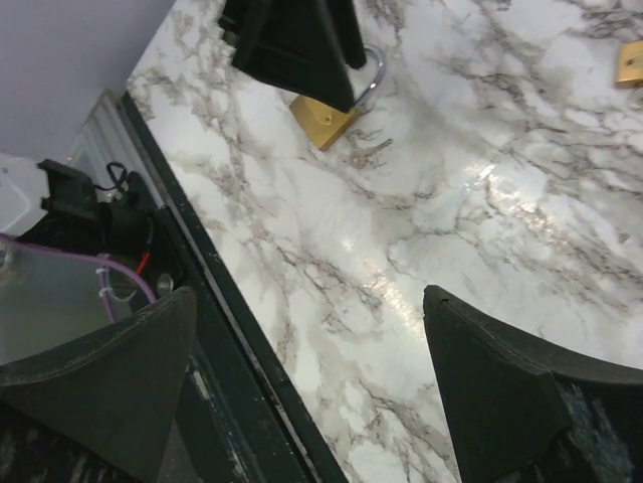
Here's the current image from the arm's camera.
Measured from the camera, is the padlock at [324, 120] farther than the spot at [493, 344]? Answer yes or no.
Yes

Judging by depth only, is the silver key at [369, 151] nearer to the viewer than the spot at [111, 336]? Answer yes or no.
No

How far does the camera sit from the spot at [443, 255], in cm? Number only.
30.9

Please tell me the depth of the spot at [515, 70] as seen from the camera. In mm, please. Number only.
298

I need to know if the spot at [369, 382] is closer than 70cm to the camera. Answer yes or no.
Yes

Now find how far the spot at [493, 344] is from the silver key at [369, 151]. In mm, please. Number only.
289

